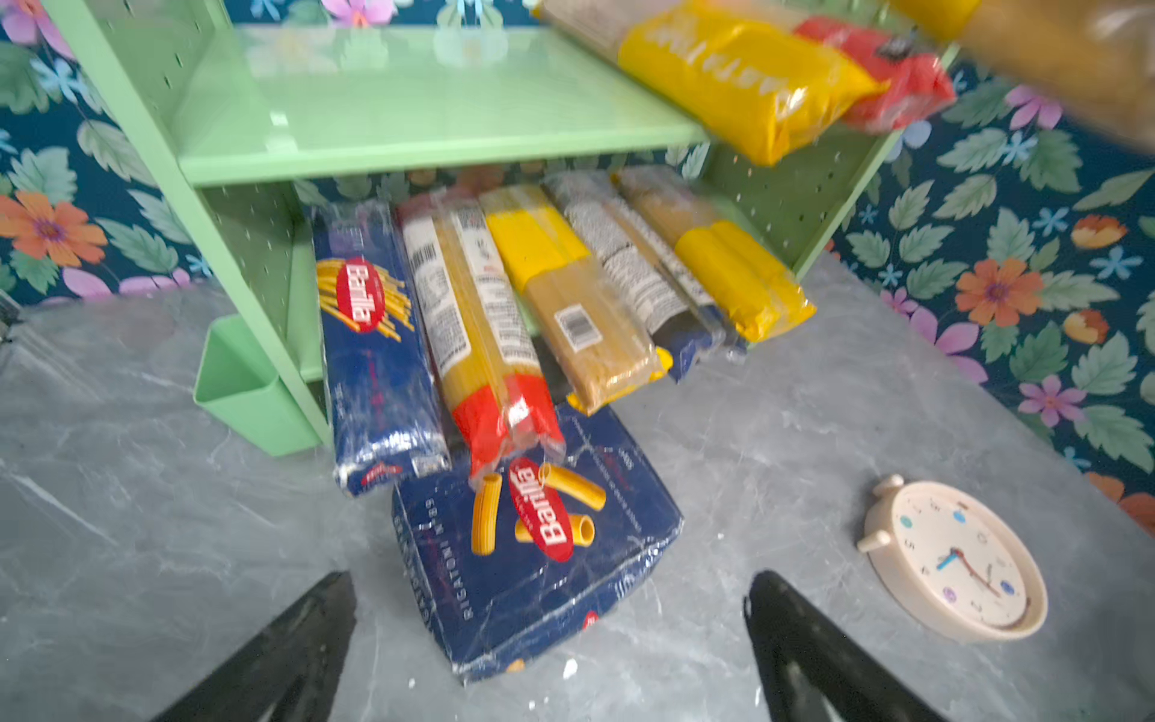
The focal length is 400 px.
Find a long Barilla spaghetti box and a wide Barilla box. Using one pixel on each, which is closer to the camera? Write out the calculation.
Long Barilla spaghetti box: pixel (379, 372), depth ≈ 26.2 cm
Wide Barilla box: pixel (527, 555), depth ≈ 30.3 cm
Depths: 26.2 < 30.3
Closer: long Barilla spaghetti box
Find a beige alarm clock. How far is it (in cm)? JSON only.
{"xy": [956, 567], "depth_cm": 35.8}
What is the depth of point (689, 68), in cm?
26.0
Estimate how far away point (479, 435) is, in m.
0.260
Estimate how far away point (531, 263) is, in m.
0.356
